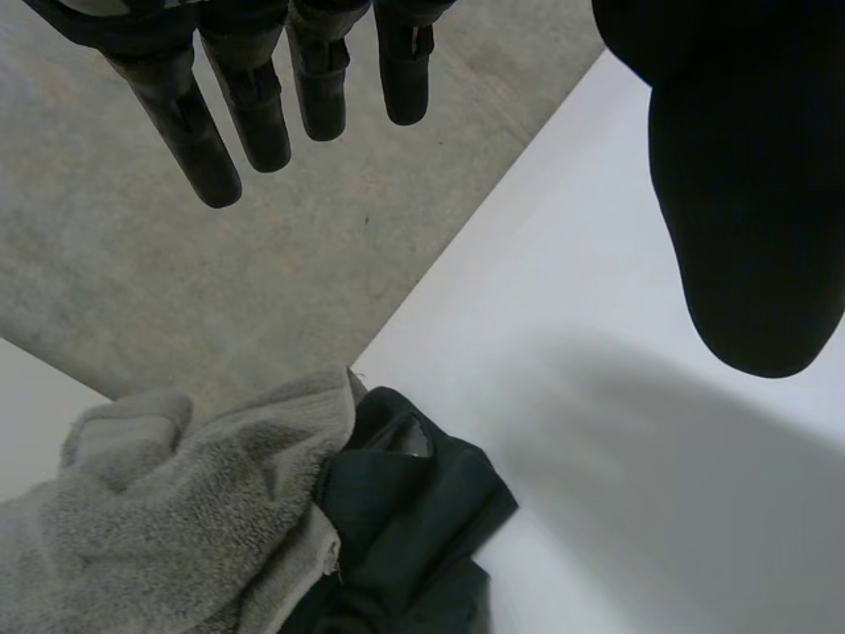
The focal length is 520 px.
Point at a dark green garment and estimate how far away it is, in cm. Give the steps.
Pixel: (398, 522)
Opposite edges: (319, 506), (474, 551)
Span in pixels = √((474 − 319)² + (551 − 506)²) = 161 px
True span ≈ 8.3 cm
Distance from the camera = focal length × true span / span in pixels = 520 × 8.3 / 161 = 26.8 cm
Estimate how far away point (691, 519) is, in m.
0.187
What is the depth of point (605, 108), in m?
0.514
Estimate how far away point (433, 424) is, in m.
0.377
